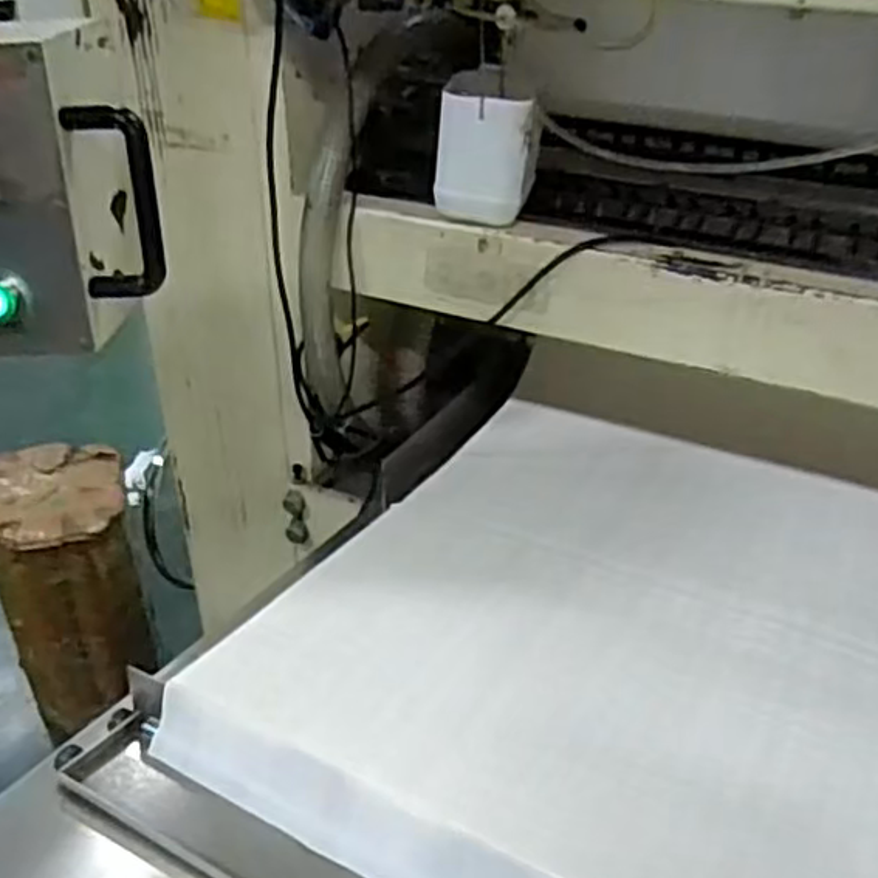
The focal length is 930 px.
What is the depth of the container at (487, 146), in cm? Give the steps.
Edges: (495, 65), (479, 227)
Real span ≈ 19.6 cm
Span in pixels = √((495 − 479)² + (227 − 65)²) = 163 px
Distance = focal length × real span / span in pixels = 930 × 19.6 / 163 = 111.8 cm
